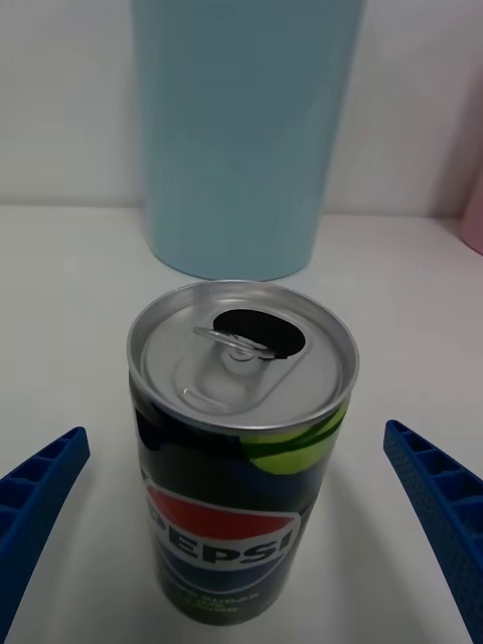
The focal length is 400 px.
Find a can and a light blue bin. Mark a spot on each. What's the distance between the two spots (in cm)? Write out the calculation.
Can: pixel (238, 417), depth ≈ 7.4 cm
Light blue bin: pixel (238, 128), depth ≈ 24.4 cm
Offset in the image plane ≈ 13.9 cm
Depth offset = 24.4 - 7.4 = 17.0 cm
Total distance = √(offset in the image plane² + depth offset²) = √(13.9² + 17.0²) = 22.0 cm
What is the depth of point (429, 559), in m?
0.148
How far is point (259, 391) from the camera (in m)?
0.080
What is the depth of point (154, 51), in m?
0.236
